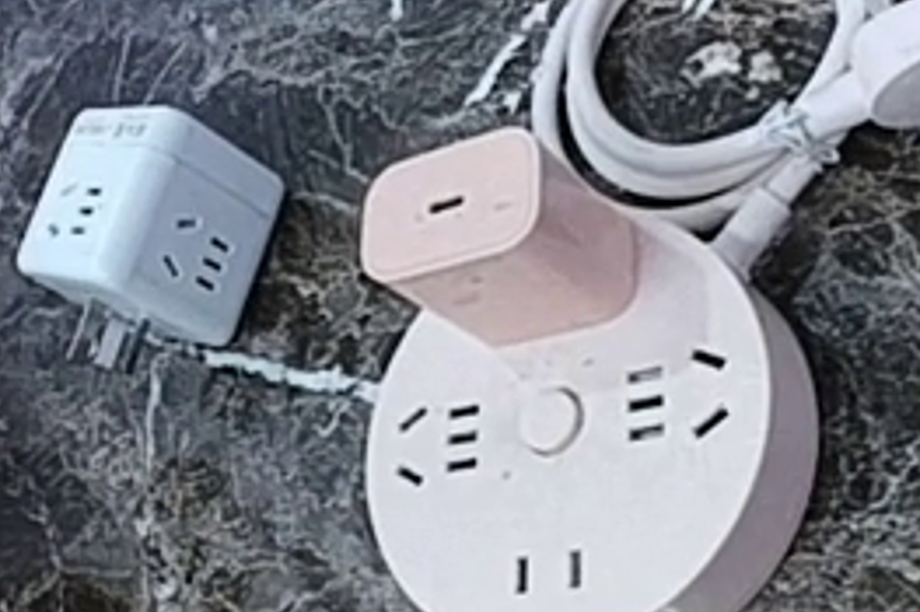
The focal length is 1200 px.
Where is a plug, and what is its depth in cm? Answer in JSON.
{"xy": [155, 215], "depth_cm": 33.7}
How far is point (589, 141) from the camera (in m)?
0.31
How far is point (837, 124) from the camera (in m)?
0.26
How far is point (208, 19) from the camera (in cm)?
46.1
